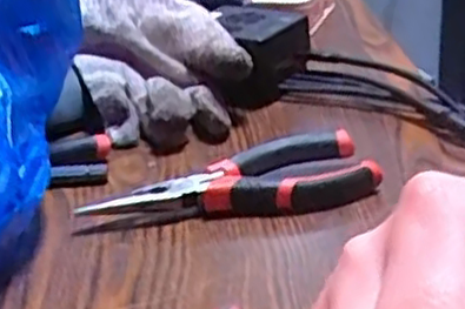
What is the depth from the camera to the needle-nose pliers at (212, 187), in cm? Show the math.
Edge pixels: (73, 215), (374, 161)
True size across the line of sight: about 16.3 cm
Apparent size = sqrt((374 - 73)^2 + (215 - 161)^2) = 306 px
Focal length: about 820 px
Distance = focal length * true size / apparent size = 820 * 16.3 / 306 = 43.7 cm
